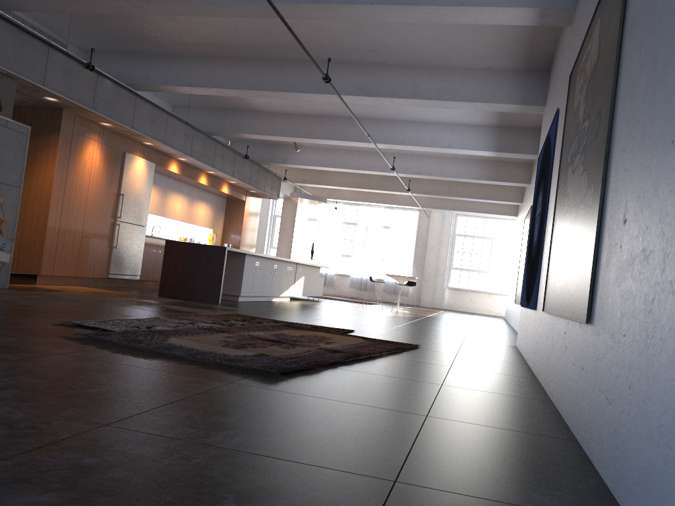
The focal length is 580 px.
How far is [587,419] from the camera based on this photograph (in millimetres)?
2716

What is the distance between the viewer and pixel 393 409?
10.1 ft

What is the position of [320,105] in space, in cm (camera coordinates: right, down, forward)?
(-83, -313, 1135)

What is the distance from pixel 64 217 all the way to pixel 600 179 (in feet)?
28.0

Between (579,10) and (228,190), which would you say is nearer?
(579,10)

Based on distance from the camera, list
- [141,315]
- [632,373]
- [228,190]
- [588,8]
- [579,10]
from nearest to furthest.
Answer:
[632,373], [588,8], [579,10], [141,315], [228,190]

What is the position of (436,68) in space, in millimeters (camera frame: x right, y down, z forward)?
(1096, -2949, 8707)

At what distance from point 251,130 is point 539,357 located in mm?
9010

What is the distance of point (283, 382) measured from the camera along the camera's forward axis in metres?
3.47

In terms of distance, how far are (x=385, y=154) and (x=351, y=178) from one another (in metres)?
3.28

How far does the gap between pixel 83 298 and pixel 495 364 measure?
205 inches

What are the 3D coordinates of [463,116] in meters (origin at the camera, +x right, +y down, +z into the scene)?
(1.89, -2.80, 10.98)

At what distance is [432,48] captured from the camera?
805 cm

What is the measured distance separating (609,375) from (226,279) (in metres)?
9.35

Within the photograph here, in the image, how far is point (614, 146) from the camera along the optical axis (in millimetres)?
2844

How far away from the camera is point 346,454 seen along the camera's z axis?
2193 mm

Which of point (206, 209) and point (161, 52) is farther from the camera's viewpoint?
point (206, 209)

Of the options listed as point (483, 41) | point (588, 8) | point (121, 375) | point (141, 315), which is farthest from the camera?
point (483, 41)

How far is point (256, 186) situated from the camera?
15100 mm

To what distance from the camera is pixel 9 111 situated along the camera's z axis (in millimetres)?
7466

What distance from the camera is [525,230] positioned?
13.5m

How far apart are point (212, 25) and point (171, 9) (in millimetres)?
1600

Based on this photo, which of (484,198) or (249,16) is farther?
(484,198)
